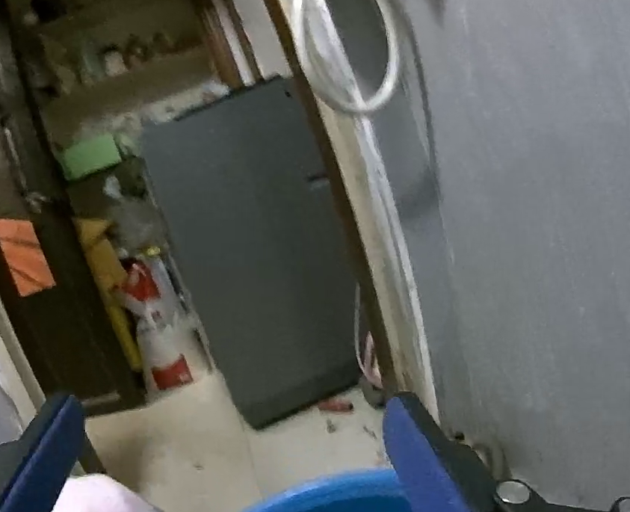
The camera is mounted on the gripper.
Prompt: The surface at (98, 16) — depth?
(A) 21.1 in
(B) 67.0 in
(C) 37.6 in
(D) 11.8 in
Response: B

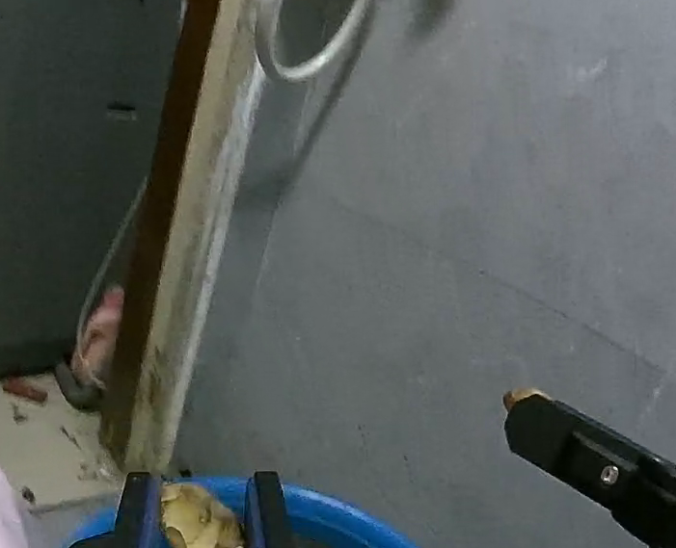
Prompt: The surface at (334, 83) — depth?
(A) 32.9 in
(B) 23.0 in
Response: A

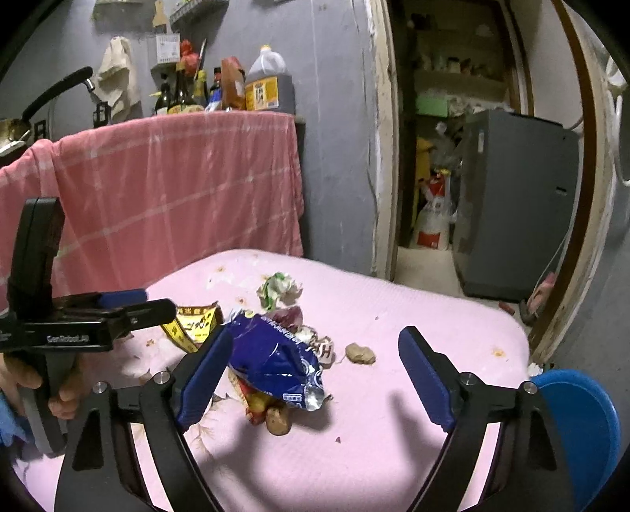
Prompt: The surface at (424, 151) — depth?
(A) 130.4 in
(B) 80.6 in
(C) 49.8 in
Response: C

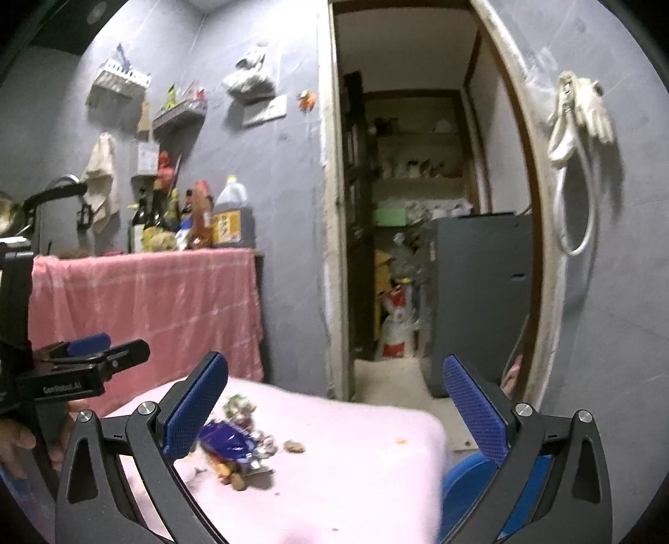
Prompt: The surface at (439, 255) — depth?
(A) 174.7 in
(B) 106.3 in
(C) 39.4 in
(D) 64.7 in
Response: C

